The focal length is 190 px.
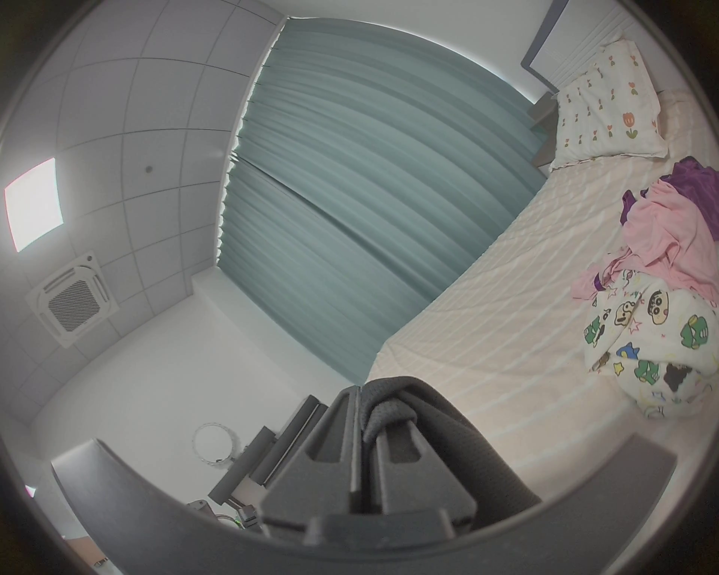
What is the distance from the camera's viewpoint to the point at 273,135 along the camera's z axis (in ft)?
4.712

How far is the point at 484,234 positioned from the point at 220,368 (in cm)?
318.0

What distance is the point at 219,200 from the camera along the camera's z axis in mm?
2002

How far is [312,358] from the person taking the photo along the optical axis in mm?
2545

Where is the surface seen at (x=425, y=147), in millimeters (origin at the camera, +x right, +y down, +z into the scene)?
(453, -954, 1106)

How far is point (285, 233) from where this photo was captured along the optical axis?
1.873 metres

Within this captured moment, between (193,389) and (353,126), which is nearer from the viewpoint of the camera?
(353,126)

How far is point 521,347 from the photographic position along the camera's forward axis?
0.377m

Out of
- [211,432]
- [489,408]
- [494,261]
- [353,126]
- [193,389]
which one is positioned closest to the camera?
[489,408]

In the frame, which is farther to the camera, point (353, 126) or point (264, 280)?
point (264, 280)

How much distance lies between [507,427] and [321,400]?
2.412m

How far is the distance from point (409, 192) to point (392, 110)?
61.7cm

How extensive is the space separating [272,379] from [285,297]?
1136 millimetres

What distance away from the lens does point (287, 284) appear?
2.192 meters

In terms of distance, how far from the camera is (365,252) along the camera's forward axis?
159.6 centimetres

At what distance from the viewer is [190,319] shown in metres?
2.262

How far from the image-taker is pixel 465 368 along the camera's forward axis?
51.9cm

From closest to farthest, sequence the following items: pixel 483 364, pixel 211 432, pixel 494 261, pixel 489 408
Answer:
1. pixel 489 408
2. pixel 483 364
3. pixel 494 261
4. pixel 211 432

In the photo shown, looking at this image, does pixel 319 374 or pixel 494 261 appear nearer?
pixel 494 261

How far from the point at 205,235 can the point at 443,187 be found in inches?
112.15

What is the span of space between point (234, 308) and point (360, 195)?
2251 mm

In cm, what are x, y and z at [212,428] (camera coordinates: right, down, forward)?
(-169.4, 162.6, 160.2)

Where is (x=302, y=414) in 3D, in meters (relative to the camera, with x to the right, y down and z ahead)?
(-0.675, 1.512, 2.017)
